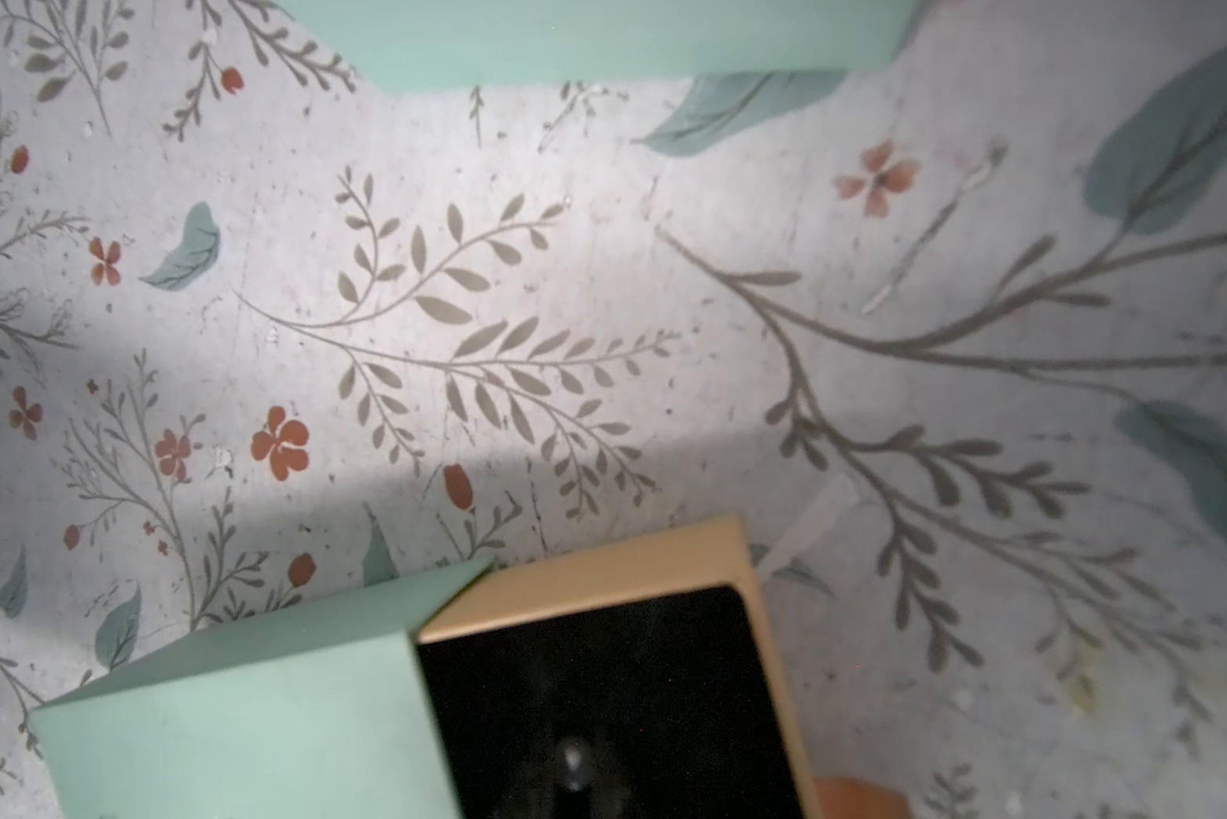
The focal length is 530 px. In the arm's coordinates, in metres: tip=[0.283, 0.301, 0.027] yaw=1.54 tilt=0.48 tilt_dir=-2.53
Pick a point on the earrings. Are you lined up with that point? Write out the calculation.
Earrings: at (573, 763)
Going straight down, the gripper lands at: (606, 710)
Offset right in the picture ≈ 0.002 m
Offset up in the picture ≈ 0.006 m, after correcting for the viewing angle (in raw pixels, the point is below the landing spot)
Picture right, in the arm's axes = (cos(yaw), sin(yaw)) = (cos(1.54), sin(1.54)) = (0.031, 1.000)
Picture up, in the arm's axes = (-sin(yaw), cos(yaw)) = (-1.000, 0.031)
Move = offset right · picture right + offset up · picture up = 0.002 · (0.031, 1.000) + 0.006 · (-1.000, 0.031) = (-0.006, 0.002) m
Target = tip + move = (0.283, 0.301) + (-0.006, 0.002) = (0.277, 0.303) m
Distance to move = √((-0.006)² + 0.002²) = 0.006 m
Lined up (within 0.02 m)? 0.006 < 0.02, so yes
